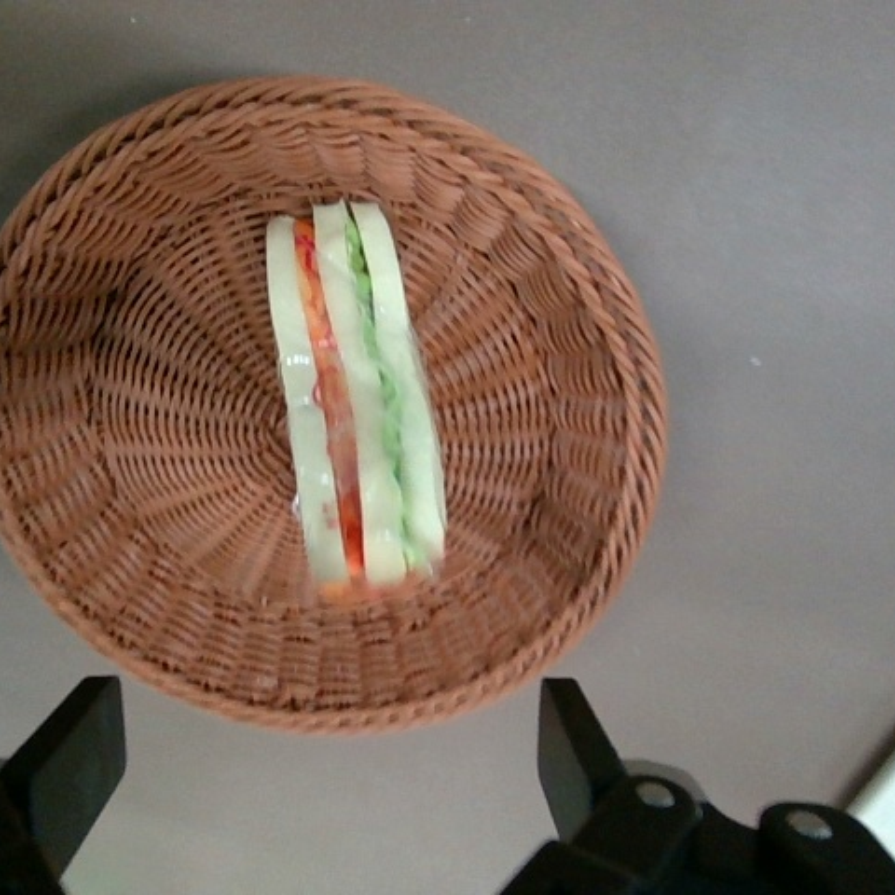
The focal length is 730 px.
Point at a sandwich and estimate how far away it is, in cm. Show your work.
Location: (358, 409)
Opposite edges: (331, 205), (383, 585)
Size in the image = √((383 − 331)² + (585 − 205)²) = 384 px
Actual size ≈ 14.7 cm
Distance = focal length × actual size ÷ size in the image = 730 × 14.7 ÷ 384 = 27.9 cm
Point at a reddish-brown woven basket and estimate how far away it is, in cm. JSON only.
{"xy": [127, 414], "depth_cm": 34.1}
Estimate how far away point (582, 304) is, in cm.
27.2
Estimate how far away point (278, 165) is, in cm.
28.0
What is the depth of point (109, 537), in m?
0.357
